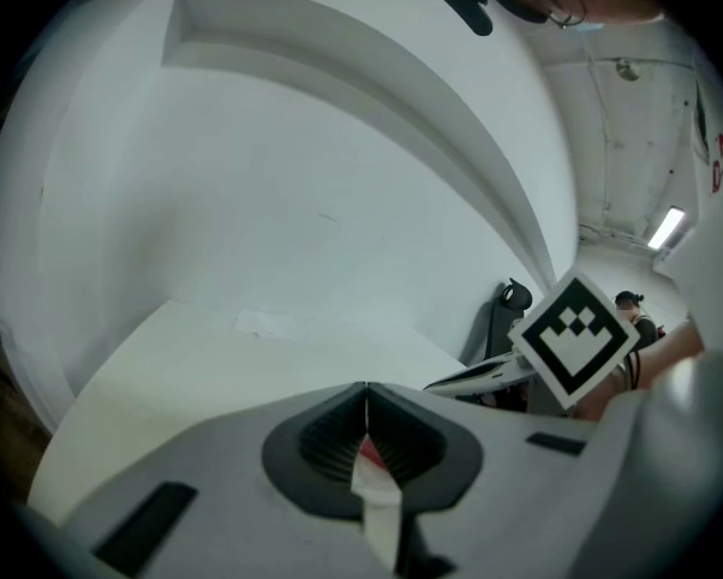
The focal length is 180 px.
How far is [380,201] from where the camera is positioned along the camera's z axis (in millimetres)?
471

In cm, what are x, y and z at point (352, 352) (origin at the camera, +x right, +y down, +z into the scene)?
(-2.1, 14.3, 39.5)

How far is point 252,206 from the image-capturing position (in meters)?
0.349

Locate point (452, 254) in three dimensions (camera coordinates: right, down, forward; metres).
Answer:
(0.355, -0.141, 0.658)

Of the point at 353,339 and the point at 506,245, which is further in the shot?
the point at 506,245

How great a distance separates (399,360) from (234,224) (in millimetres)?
494

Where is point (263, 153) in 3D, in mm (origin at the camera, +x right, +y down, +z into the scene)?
(-217, -299, 320)

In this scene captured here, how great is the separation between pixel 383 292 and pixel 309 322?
24.8 centimetres

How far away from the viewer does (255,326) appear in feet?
1.191

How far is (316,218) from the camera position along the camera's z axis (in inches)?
16.46

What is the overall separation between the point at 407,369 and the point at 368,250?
0.329m

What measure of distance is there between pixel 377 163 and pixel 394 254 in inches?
10.33

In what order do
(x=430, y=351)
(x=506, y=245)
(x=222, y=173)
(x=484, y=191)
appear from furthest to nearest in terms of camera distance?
(x=506, y=245) → (x=484, y=191) → (x=430, y=351) → (x=222, y=173)

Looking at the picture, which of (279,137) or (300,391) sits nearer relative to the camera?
(300,391)

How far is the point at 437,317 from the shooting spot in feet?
2.434

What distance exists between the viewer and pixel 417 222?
54.5 centimetres

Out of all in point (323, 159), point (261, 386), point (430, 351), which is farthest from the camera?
point (430, 351)

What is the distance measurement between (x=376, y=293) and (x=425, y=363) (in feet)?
0.822

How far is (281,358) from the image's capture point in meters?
0.303

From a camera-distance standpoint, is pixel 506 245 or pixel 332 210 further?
pixel 506 245

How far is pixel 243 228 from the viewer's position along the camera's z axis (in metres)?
0.355

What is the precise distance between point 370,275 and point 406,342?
235mm

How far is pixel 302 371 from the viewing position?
0.290 m
